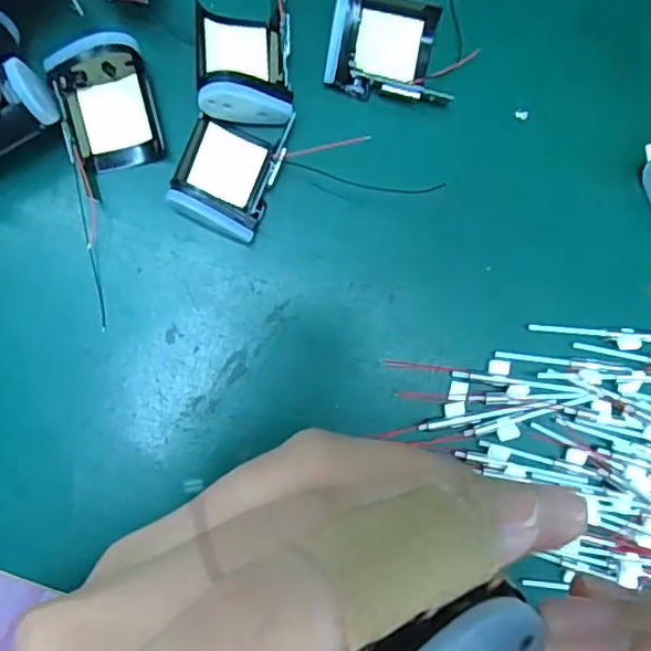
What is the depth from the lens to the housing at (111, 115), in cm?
24.1
